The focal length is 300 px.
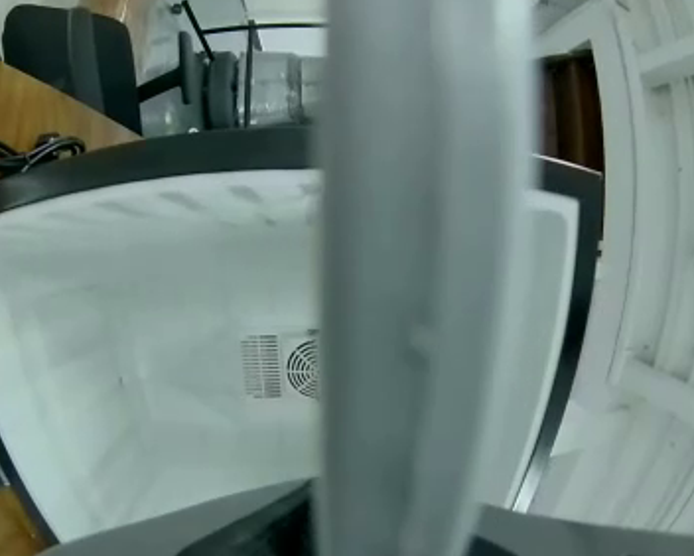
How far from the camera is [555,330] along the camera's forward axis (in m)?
0.167

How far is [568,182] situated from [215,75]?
2.233m

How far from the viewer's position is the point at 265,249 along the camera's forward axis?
0.341 m

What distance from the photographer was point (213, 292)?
337 mm

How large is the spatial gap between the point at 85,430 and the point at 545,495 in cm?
254.7

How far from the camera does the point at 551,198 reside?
15.9cm

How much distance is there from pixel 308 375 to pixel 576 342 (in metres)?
0.292

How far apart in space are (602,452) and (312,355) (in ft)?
6.978

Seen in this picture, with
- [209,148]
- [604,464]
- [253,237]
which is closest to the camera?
[209,148]

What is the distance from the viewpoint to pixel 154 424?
13.24 inches

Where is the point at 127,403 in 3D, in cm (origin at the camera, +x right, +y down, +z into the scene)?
(-28.9, 15.1, 30.8)

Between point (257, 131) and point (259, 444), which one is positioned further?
point (259, 444)

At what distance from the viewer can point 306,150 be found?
139 mm

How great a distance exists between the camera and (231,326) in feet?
1.126

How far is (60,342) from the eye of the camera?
218 millimetres

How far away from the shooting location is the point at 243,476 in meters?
0.360

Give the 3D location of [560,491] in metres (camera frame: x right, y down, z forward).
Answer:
(1.467, 1.346, 1.406)

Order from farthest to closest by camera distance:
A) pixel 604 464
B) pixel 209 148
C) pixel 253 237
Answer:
pixel 604 464, pixel 253 237, pixel 209 148

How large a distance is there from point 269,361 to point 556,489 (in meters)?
2.279

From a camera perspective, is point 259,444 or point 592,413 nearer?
point 259,444

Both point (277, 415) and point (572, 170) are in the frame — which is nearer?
point (572, 170)

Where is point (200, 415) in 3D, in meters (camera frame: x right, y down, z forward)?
(-0.201, 0.179, 0.346)

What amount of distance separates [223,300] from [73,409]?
20.6 centimetres
